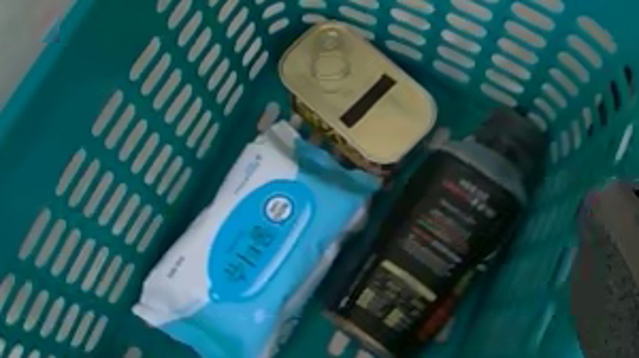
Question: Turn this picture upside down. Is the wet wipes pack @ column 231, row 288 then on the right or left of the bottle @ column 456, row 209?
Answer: Right.

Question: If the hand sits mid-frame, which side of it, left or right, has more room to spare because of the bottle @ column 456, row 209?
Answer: Left.

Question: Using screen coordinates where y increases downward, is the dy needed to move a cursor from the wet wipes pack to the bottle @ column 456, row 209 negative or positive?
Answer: Negative.

